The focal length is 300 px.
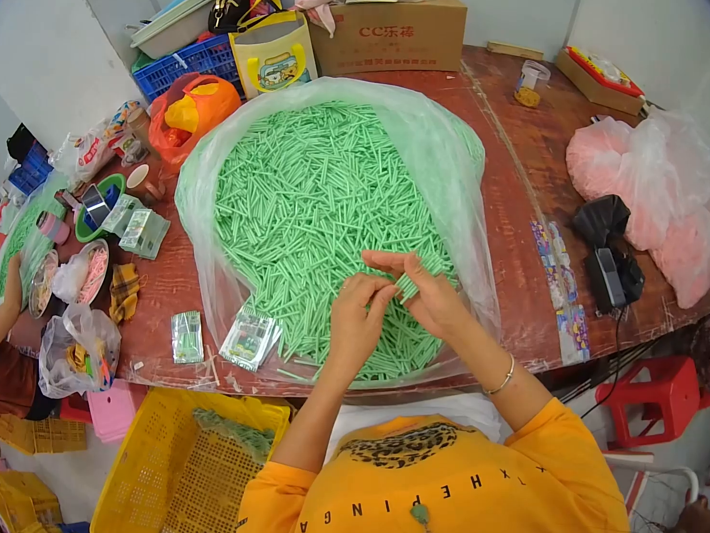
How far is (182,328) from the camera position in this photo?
508 mm

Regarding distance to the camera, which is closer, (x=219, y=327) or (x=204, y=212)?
(x=204, y=212)

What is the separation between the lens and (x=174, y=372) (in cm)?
48.8

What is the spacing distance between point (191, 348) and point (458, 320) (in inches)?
18.86

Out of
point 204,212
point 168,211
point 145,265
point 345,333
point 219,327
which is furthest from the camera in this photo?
point 168,211

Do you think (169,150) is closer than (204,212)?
No

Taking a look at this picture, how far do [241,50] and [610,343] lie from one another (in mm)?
1102

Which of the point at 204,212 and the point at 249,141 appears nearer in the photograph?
the point at 204,212

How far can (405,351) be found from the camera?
0.460 metres

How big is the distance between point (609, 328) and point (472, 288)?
1.379 ft

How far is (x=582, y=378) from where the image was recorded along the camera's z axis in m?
0.990

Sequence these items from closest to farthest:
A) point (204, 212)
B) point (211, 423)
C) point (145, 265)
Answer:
point (204, 212)
point (145, 265)
point (211, 423)

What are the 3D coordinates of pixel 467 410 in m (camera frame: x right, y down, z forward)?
(0.241, 0.302, 0.542)

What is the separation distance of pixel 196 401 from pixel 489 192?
1.025 m

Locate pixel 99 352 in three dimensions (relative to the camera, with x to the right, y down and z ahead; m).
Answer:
(-0.580, 0.183, 0.460)

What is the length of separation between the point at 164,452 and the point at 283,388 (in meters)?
0.580

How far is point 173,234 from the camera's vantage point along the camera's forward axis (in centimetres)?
63.7

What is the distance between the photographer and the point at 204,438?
2.599 feet

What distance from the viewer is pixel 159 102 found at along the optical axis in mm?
585

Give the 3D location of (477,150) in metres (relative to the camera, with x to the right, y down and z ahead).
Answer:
(0.240, -0.232, 0.519)

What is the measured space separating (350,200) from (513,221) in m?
0.370

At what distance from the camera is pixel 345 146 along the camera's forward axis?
21.68 inches

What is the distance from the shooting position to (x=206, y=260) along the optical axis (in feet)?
1.500
